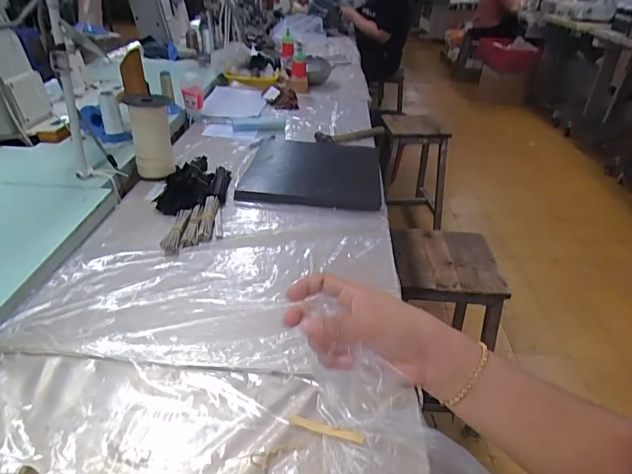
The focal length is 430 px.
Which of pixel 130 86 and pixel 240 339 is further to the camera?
pixel 130 86

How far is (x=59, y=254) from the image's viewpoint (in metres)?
0.670

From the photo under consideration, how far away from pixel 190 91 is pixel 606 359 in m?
1.594

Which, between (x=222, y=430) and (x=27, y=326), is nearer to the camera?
(x=222, y=430)

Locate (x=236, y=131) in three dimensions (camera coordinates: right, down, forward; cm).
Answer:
(-21.6, -28.5, 117.8)

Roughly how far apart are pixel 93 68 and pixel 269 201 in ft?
3.624

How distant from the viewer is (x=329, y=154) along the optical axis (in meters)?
1.082

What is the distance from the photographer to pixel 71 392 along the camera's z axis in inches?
19.09

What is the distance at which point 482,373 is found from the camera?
0.343 metres

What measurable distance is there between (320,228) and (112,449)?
1.538 feet

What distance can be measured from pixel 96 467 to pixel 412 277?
76.1cm

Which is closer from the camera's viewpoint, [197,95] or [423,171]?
[197,95]

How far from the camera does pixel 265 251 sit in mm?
735

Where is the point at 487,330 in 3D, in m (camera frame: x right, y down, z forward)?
(0.414, 0.227, 1.053)

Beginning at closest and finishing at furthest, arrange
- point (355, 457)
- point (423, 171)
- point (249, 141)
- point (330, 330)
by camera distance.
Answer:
point (330, 330) → point (355, 457) → point (249, 141) → point (423, 171)

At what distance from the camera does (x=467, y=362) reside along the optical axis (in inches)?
13.47

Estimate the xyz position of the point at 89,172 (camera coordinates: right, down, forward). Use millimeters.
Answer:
(-441, -125, 846)

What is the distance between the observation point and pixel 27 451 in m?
0.423

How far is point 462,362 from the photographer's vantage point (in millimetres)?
342

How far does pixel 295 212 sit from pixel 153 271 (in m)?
0.285

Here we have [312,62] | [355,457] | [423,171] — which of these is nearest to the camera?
[355,457]

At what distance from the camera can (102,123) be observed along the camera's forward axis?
3.410 feet

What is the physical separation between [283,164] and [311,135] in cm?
27.6
